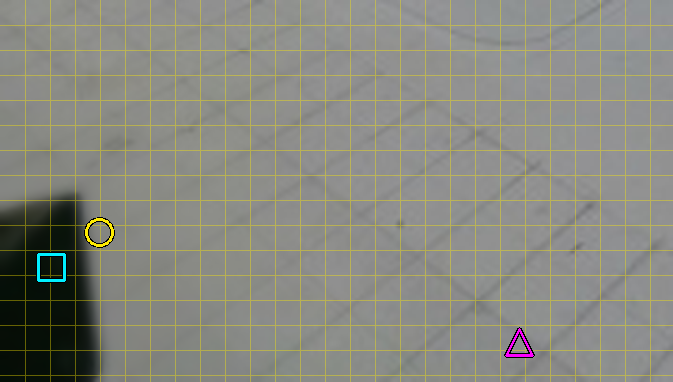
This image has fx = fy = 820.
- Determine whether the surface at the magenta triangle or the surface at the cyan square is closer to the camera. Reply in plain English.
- That's the surface at the cyan square.
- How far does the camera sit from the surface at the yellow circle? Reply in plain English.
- Somewhere near 20.8 cm.
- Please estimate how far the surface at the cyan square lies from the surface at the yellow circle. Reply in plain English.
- Just about 11.9 cm.
